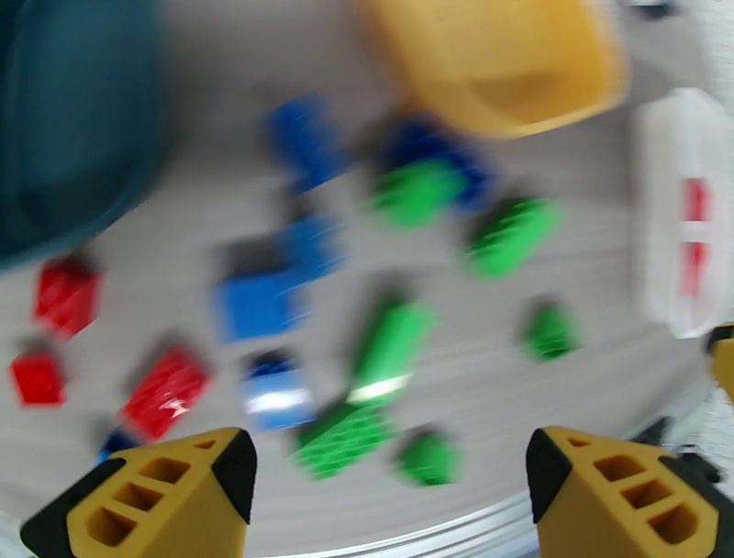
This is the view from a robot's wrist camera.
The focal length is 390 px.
Which arrow key, right or left, moves a cursor on this image from the chunky blue plastic brick at x=302, y=132 toward the small red studded plastic brick at x=67, y=295?
Answer: left
In an unaltered print of this photo, which half, left or right, should you tell a friend to check for the small red studded plastic brick at x=67, y=295?
Answer: left
A tight bounding box around the red lego at x=177, y=380 must grow to also include the chunky blue plastic brick at x=302, y=132. Which side edge has to be pushed outward, the left or right one?
Answer: right
On which side of the red lego at x=177, y=380, left or right as the camera sees it, should a brace go so it doesn't tip when the gripper pulls it sideways?
Answer: right
